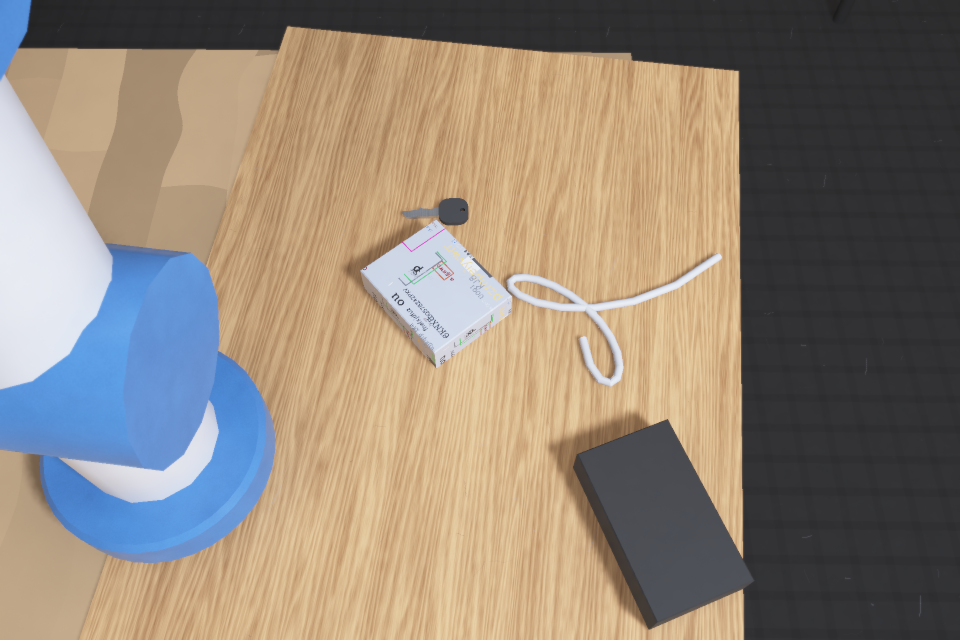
* **distant one of the key located at x=443, y=212, the box located at x=660, y=524:** the key
* **measured distance the key located at x=443, y=212 to the spot at x=646, y=522:** 28 centimeters
* **closer: the spot at x=756, y=508 or the spot at x=646, y=522:** the spot at x=646, y=522
* **nearer to lens (the spot at x=209, y=475 / the spot at x=50, y=405):** the spot at x=50, y=405
* **depth order the spot at x=188, y=370 vs the spot at x=691, y=51 - farther:** the spot at x=691, y=51
* **lens-to-spot at x=594, y=281 distance:** 63 centimeters
